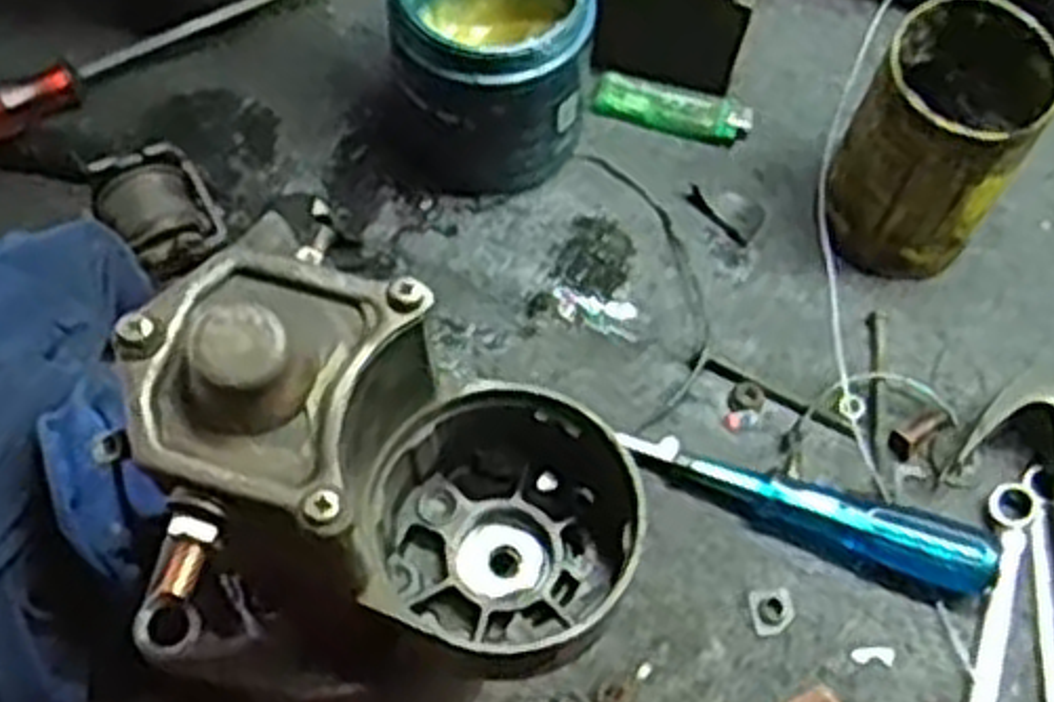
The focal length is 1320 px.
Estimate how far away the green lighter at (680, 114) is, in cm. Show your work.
Edges: (590, 91), (752, 128)
True span ≈ 8.4 cm
Span in the image = √((752 - 590)² + (128 - 91)²) = 166 px
Depth = focal length × true span / span in the image = 1320 × 8.4 / 166 = 66.8 cm
